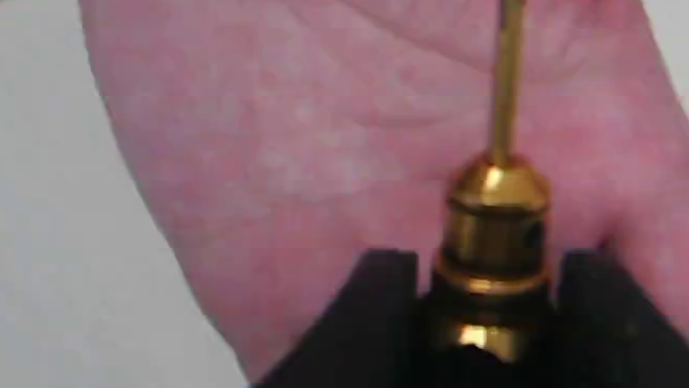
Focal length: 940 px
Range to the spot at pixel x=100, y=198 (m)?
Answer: Roughly 0.32 meters
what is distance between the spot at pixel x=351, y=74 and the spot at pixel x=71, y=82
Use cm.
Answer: Roughly 23 centimeters
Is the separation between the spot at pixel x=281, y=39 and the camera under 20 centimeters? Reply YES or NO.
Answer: YES
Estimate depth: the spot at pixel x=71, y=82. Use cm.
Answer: Roughly 34 centimeters
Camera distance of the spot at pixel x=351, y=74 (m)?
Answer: Roughly 0.13 meters
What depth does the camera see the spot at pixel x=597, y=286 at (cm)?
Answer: Roughly 10 centimeters
